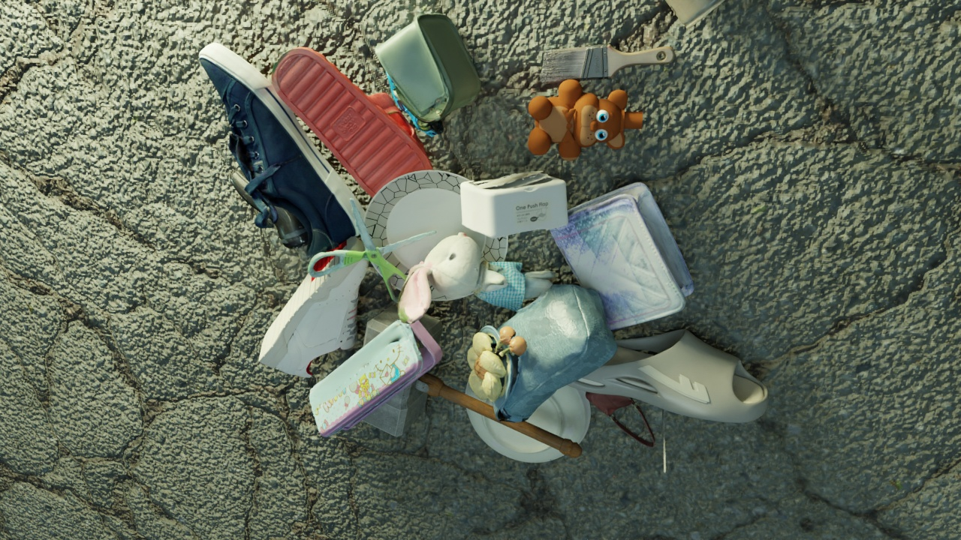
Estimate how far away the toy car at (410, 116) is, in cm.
83.9
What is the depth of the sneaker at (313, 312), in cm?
97.5
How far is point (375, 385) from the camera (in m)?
0.868
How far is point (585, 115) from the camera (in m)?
0.756
